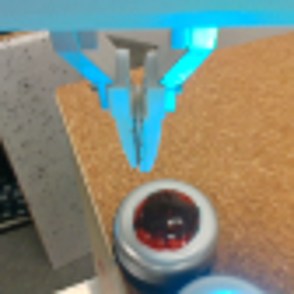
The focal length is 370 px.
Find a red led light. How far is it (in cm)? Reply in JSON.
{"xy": [162, 225], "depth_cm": 22.4}
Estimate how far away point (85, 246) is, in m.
1.671
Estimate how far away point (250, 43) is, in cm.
43.6
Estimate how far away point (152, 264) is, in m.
0.217
